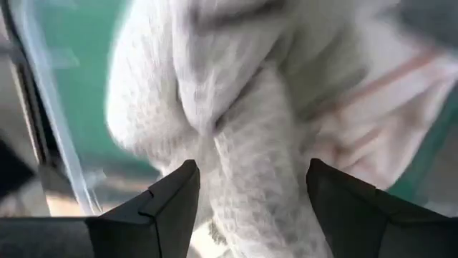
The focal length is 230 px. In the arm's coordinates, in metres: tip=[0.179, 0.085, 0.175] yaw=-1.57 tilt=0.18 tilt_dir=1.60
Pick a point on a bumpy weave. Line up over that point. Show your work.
Bumpy weave: at (236, 144)
Going straight down, the gripper lands at: (252, 171)
Offset right in the image ≈ -0.008 m
Offset up in the image ≈ 0.013 m
Image right, in the arm's axes = (cos(yaw), sin(yaw)) = (cos(-1.57), sin(-1.57)) = (0.001, -1.000)
Image up, in the arm's axes = (-sin(yaw), cos(yaw)) = (1.000, 0.001)
Move = offset right * image right + offset up * image up = -0.008 * (0.001, -1.000) + 0.013 * (1.000, 0.001) = (0.013, 0.008) m
New position = tip + move = (0.179, 0.085) + (0.013, 0.008) = (0.192, 0.093) m
Length of the move = sqrt(0.013^2 + 0.008^2) = 0.015 m
Lined up before moving (within 0.02 m)? 0.015 < 0.02, so yes
